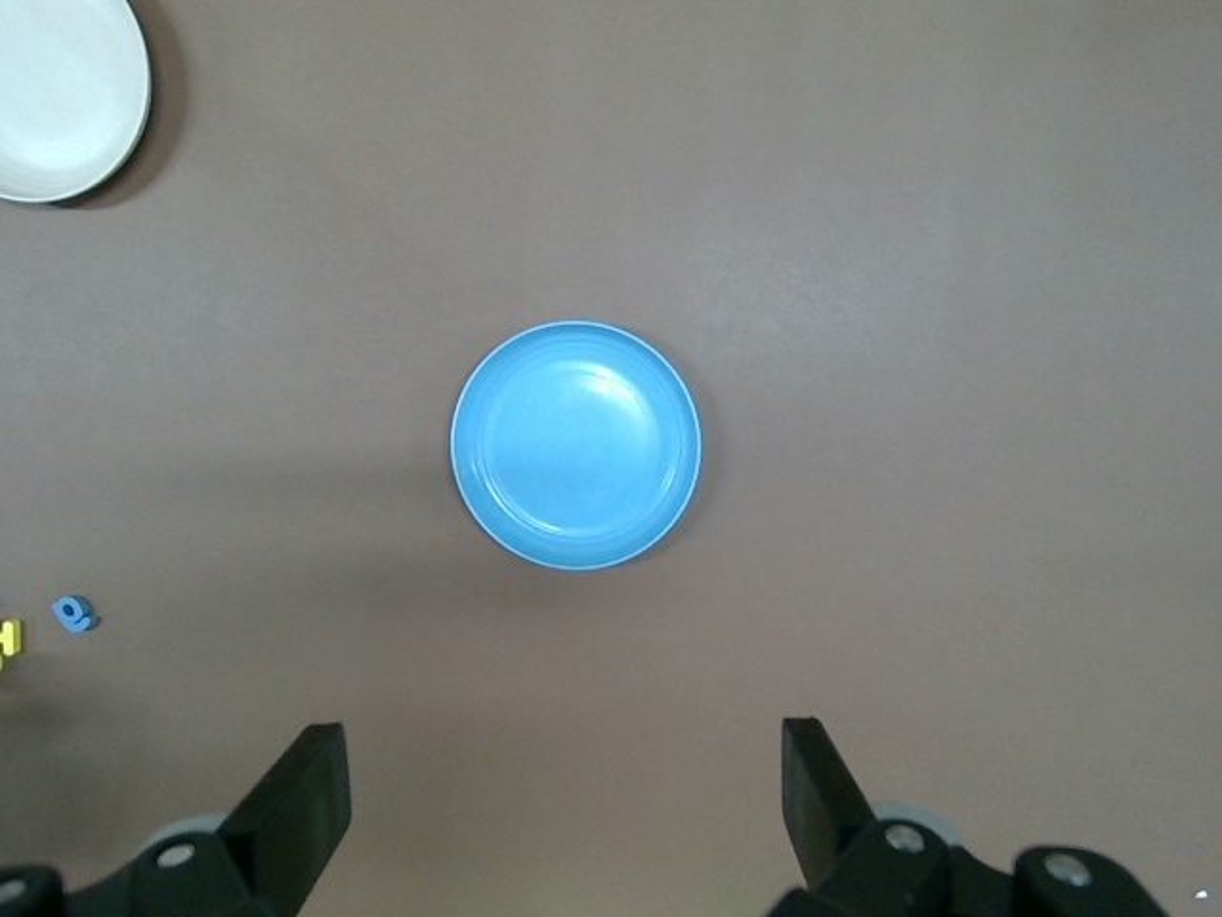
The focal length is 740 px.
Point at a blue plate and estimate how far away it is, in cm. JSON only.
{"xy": [575, 438], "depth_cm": 59.9}
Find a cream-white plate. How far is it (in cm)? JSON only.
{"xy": [73, 56], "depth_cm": 58.1}
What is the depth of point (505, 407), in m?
0.595
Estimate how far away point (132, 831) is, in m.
0.671
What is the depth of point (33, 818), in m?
0.674
